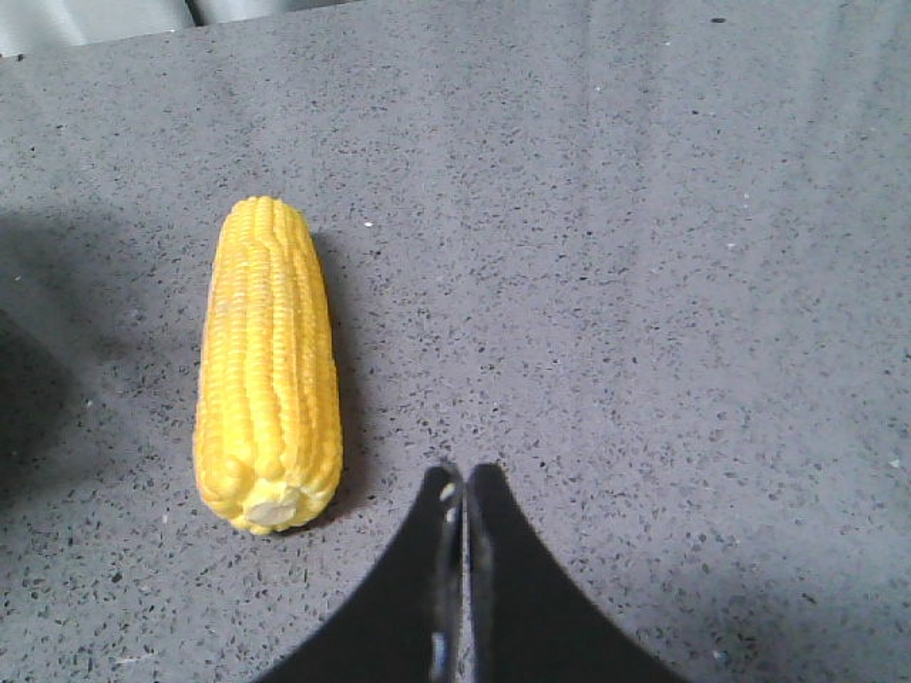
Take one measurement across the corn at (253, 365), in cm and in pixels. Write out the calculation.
True size ≈ 4.7 cm
Edge pixels: (201, 365), (333, 365)
Size in pixels = 333 − 201 = 132 px
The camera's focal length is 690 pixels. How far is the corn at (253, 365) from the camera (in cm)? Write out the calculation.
Distance from the camera = focal length × true size ÷ size in pixels = 690 × 4.7 ÷ 132 = 24.6 cm
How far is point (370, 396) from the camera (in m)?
0.29
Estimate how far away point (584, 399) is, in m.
0.28
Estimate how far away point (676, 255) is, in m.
0.33
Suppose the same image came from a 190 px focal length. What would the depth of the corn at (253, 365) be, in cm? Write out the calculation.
Distance from the camera = focal length × true size ÷ size in pixels = 190 × 4.7 ÷ 132 = 6.8 cm
